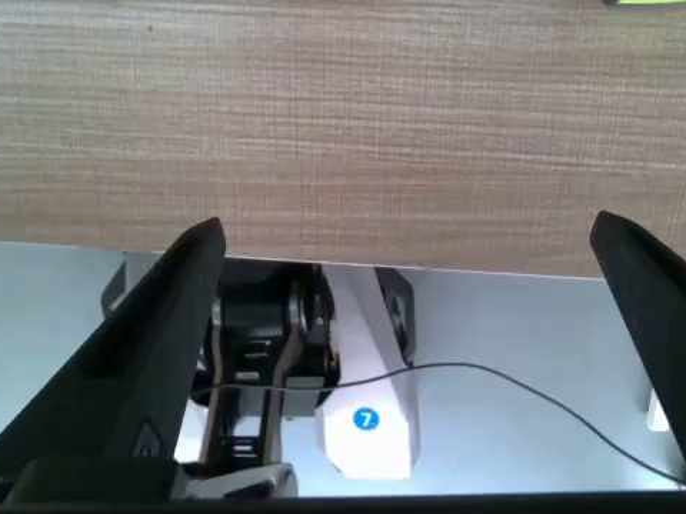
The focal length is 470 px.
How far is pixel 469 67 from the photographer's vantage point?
23.7cm

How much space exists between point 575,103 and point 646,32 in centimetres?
4.6

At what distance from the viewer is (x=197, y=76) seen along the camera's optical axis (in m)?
0.260

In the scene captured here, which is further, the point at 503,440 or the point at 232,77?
the point at 503,440

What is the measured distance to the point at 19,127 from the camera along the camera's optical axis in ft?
0.929

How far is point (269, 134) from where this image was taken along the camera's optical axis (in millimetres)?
261

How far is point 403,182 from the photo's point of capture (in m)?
0.256

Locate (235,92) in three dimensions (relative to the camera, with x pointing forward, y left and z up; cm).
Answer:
(25.9, 5.9, 9.1)

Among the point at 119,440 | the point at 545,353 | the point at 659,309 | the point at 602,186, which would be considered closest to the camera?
the point at 119,440

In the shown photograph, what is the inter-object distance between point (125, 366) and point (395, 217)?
0.654 feet

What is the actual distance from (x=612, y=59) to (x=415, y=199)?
0.396 ft

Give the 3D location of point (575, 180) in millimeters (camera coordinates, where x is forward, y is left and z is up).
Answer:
(242, -124, 41)

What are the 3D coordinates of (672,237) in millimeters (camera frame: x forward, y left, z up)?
(242, -179, 10)

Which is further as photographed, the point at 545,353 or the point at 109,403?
the point at 545,353

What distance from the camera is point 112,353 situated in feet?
0.262

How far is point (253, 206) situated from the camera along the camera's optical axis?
0.273m

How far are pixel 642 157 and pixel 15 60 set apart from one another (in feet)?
1.150

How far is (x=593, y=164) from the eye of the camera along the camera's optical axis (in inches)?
9.40

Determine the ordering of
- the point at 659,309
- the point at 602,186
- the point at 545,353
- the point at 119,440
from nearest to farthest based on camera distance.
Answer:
the point at 119,440, the point at 659,309, the point at 602,186, the point at 545,353

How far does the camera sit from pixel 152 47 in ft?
0.853

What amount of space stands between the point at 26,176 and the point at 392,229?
223 millimetres

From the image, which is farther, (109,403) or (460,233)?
(460,233)

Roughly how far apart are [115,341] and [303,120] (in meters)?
0.197
